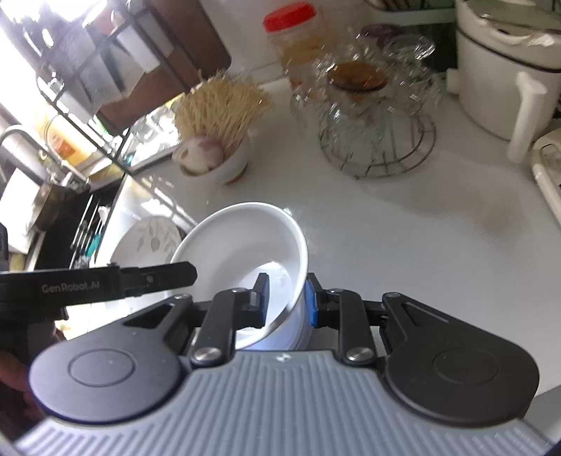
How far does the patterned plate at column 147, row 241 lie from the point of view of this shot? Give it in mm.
around 373 millimetres
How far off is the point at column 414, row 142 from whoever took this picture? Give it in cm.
around 31 centimetres
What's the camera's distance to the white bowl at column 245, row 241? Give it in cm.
around 19 centimetres
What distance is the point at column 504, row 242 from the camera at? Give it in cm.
around 21 centimetres
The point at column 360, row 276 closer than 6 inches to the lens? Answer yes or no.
no
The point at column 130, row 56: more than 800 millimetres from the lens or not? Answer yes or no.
no
